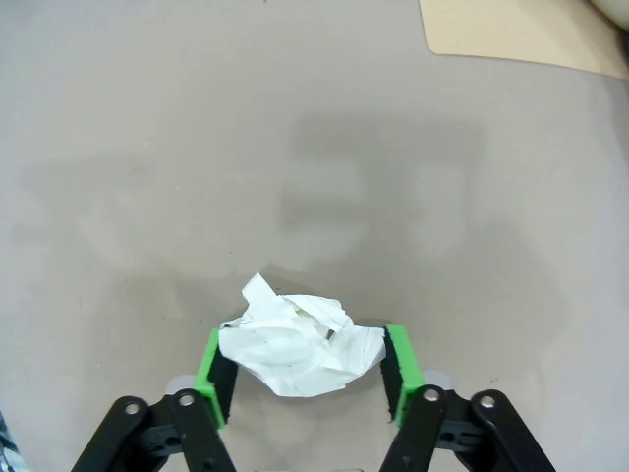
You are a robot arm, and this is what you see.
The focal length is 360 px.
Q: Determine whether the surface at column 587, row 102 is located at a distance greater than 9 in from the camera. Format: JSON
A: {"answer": false}
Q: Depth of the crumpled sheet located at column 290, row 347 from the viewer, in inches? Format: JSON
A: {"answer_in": 4.7}
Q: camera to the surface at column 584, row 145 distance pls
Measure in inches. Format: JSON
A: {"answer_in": 5.0}
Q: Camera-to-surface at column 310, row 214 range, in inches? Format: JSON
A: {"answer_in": 5.7}
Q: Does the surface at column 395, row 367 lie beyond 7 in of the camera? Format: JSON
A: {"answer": false}
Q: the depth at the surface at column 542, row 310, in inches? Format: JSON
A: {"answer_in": 5.5}
